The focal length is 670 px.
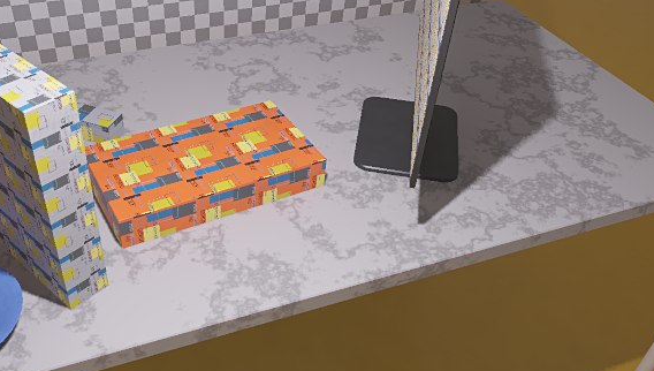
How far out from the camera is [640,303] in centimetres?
189.3

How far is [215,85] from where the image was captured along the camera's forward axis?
125.2cm

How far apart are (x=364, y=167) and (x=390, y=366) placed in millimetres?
736

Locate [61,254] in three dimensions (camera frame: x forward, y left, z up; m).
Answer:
(0.755, 0.307, -0.079)

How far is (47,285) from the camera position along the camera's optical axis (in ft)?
2.717

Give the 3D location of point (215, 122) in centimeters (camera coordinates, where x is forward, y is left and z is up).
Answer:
(106.6, 17.8, 10.0)

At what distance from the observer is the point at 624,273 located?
198.0 centimetres

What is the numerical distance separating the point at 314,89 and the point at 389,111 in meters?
0.154

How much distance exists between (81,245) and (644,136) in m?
0.986

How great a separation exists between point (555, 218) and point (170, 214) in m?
0.574

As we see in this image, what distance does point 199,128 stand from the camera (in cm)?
104.9

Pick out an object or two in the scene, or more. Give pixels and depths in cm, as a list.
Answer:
- box (25,163): 68.6 cm

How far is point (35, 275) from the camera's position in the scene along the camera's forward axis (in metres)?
0.845

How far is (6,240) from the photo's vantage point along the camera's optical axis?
0.856 metres

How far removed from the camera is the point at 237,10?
1433 millimetres
